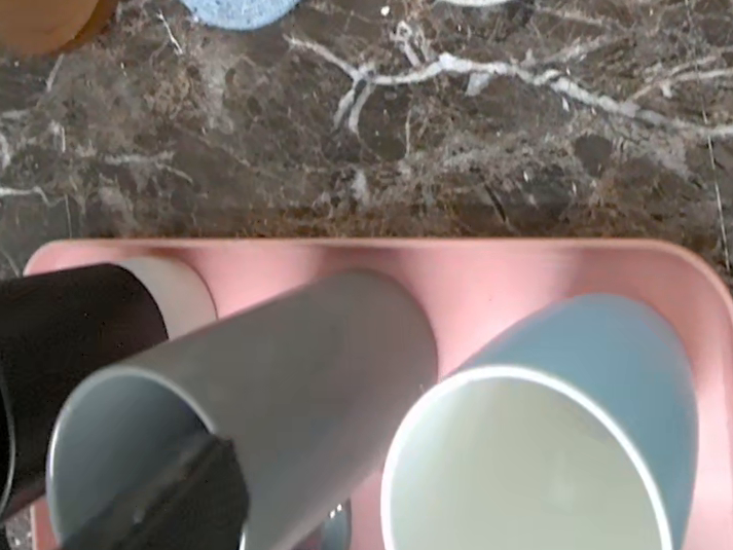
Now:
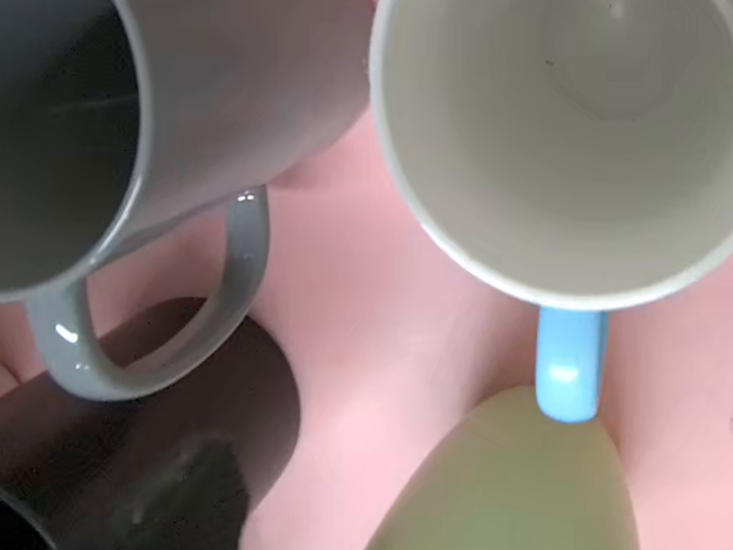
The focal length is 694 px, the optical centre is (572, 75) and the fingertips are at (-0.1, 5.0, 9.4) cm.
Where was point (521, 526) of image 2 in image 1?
out of view
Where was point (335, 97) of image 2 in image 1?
[405, 409]
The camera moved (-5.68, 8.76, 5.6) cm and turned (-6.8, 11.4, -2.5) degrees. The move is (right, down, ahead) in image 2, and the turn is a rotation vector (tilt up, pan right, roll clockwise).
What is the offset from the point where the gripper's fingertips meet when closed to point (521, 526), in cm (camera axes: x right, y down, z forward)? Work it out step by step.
Match in image 1: out of view, so can't triangulate
Depth by eye ~ 17.0 cm
Right of the camera ~ -1.3 cm
Down from the camera ~ 10.4 cm
From the fingertips = (right, down, depth) - fingertips = (-1.3, 10.4, 17.0) - (-0.1, 5.0, 9.4) = (-1.2, 5.4, 7.6) cm
If I closed now, would that point be between the fingertips? no
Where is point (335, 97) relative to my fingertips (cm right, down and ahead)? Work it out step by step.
Match in image 1: (405, 409)
Lens distortion: small, but non-square pixels can throw off triangulation
Depth by eye ~ 21.3 cm
Right of the camera = (x - centre x) * depth / focal length = (335 - 572) * 21.3 / 694 = -7.3 cm
Down from the camera = (y - centre y) * depth / focal length = (97 - 75) * 21.3 / 694 = 0.7 cm
From the fingertips = (right, down, depth) - fingertips = (-7.3, 0.7, 21.3) - (-0.1, 5.0, 9.4) = (-7.2, -4.3, 11.9) cm
If I closed now, would that point be between the fingertips? no
